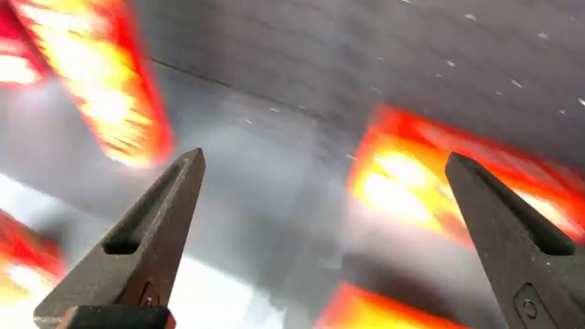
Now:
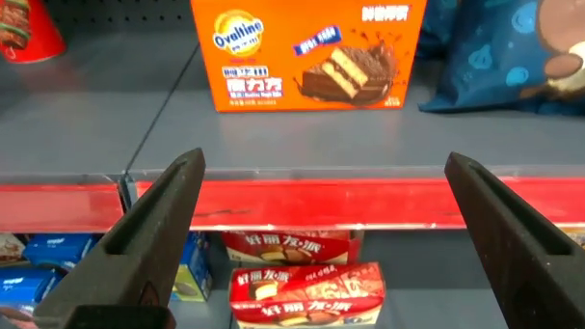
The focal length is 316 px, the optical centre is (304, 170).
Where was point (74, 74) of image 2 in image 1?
hidden
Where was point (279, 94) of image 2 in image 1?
out of view
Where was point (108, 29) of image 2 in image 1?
[222, 122]
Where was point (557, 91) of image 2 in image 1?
out of view
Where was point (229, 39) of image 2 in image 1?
out of view
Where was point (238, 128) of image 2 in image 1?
out of view
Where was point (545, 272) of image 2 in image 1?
on the gripper
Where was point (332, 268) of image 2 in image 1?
out of view
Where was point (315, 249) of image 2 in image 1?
out of view
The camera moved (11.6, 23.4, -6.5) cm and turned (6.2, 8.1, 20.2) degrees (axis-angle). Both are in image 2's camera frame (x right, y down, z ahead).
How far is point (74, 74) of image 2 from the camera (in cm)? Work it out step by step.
Match in image 1: hidden, so can't triangulate
Estimated depth ≈ 36.1 cm
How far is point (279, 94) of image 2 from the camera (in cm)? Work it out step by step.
Match in image 1: out of view, so can't triangulate
Estimated depth ≈ 29.1 cm
